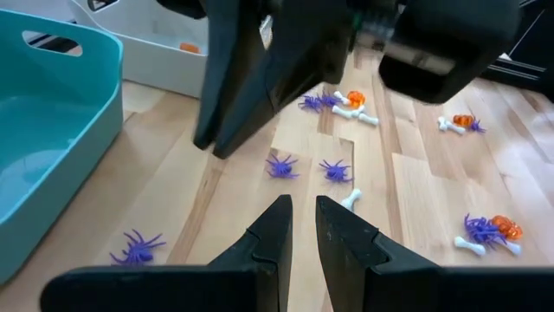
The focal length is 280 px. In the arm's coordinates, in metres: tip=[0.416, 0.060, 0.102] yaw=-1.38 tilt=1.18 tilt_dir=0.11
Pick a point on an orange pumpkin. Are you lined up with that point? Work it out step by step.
Orange pumpkin: at (508, 228)
Where the gripper would land, going straight down: (266, 306)
Error right in the image ≈ 0.219 m
Error up in the image ≈ 0.075 m
Image right, in the arm's axes = (cos(yaw), sin(yaw)) = (cos(-1.38), sin(-1.38)) = (0.190, -0.982)
Image up, in the arm's axes = (-sin(yaw), cos(yaw)) = (0.982, 0.190)
Move = error right × image right + error up × image up = 0.219 × (0.190, -0.982) + 0.075 × (0.982, 0.190) = (0.115, -0.201) m
Target = tip + move = (0.416, 0.060) + (0.115, -0.201) = (0.531, -0.141) m
Length of the move = √(0.115² + (-0.201)²) = 0.232 m
Lined up (within 0.02 m)? 0.232 ≥ 0.02, so no
